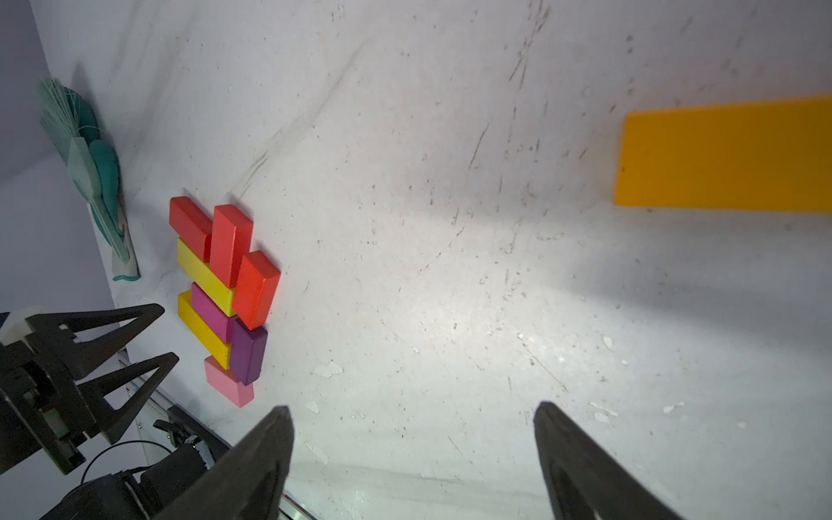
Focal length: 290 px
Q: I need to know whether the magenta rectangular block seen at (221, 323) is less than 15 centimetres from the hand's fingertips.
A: No
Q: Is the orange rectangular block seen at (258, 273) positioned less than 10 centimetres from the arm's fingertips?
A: No
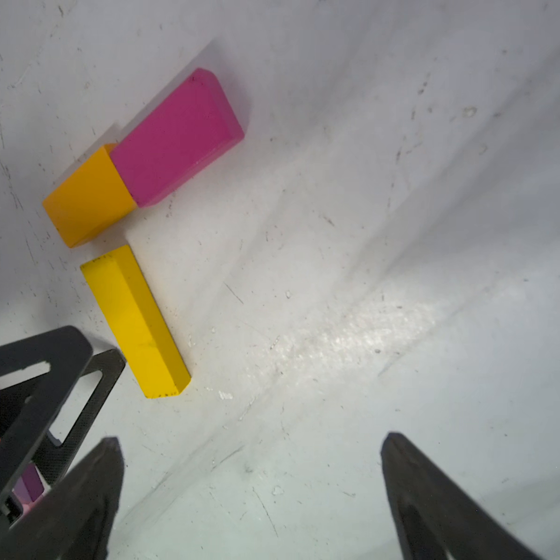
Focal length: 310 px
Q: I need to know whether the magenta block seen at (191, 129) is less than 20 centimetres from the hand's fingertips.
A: Yes
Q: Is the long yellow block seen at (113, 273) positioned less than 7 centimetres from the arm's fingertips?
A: No
